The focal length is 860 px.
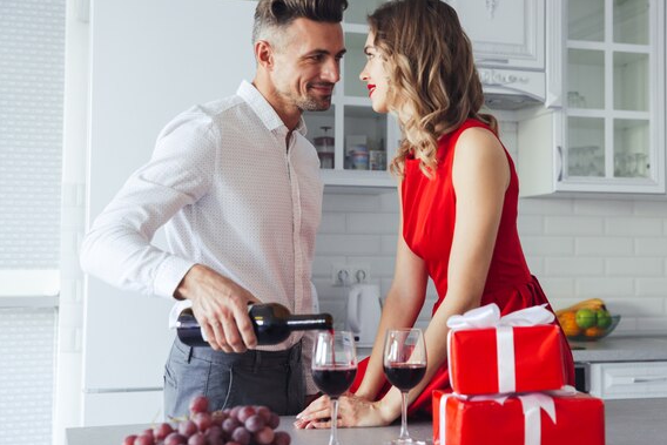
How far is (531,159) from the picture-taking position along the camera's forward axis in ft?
12.6

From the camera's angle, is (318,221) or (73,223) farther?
(73,223)

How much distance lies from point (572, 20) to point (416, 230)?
2.19 metres

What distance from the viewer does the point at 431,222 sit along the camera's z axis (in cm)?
189

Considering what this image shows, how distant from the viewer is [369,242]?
3752 millimetres

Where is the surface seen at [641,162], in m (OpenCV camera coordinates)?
(1.37, -0.27, 3.79)

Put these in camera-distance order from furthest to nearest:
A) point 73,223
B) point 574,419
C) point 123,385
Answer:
point 73,223, point 123,385, point 574,419

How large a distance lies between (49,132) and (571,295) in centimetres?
247

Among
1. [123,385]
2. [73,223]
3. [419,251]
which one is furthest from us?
[73,223]

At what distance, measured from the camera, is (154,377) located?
2799mm

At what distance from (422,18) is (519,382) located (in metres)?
0.92

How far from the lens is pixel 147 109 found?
111 inches

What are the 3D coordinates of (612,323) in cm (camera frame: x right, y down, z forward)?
(120, 43, 367)

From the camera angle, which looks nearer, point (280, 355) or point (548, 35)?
point (280, 355)

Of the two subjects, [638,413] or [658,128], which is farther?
[658,128]

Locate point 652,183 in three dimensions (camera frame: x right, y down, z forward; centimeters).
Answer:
(141, -17, 376)

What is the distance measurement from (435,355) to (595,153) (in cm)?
230

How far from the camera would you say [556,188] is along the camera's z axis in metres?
3.64

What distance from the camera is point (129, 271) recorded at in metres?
1.62

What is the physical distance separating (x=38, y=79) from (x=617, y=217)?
2724mm

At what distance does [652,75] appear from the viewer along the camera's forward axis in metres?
3.80

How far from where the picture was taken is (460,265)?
5.66 ft

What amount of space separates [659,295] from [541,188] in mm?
912
